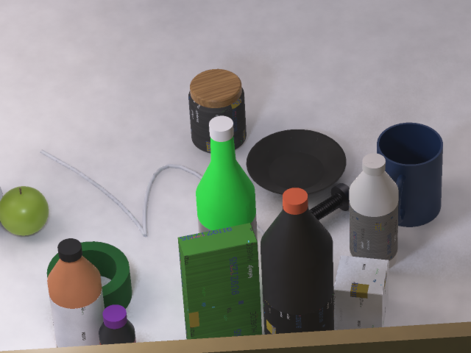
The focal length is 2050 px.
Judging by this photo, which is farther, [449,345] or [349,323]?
[349,323]

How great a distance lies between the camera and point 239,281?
2578mm

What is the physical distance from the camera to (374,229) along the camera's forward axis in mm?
2708

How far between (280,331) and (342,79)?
0.648 m

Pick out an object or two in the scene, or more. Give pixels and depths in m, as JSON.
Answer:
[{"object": "bottle", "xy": [116, 326], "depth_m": 2.569}, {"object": "plate", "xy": [296, 161], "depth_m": 2.931}]

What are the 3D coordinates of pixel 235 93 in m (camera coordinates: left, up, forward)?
(-0.001, 0.117, 2.896)

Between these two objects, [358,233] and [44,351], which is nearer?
[44,351]

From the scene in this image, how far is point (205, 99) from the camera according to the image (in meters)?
2.889

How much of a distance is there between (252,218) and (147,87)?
0.510 meters

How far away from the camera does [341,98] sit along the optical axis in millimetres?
3037

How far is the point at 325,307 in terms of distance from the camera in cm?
250.8

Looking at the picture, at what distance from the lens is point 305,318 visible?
8.206 feet

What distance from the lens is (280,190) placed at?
112.98 inches

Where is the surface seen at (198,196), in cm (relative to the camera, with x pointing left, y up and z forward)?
(4.7, -2.6, 261.0)

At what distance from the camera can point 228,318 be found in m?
2.618

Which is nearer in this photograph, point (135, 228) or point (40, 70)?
point (135, 228)

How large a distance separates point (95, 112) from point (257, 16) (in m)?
0.327

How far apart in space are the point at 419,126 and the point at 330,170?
0.162 meters
